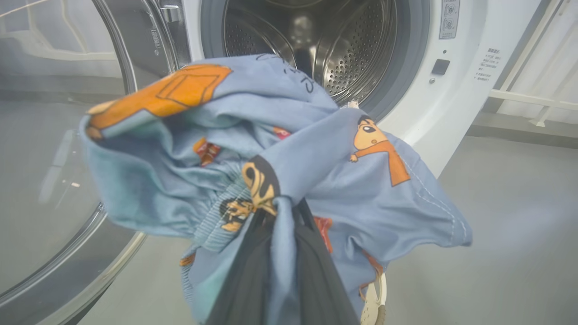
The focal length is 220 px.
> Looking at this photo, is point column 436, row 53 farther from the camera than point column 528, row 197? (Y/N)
N.
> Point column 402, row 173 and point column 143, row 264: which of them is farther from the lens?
Point column 143, row 264.
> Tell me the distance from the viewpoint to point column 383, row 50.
0.378 m.
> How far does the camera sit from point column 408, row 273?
0.529 m.
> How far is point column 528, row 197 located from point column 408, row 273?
0.706 m.
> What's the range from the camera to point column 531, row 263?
0.574 m.
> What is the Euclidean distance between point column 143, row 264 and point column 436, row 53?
0.706 m.
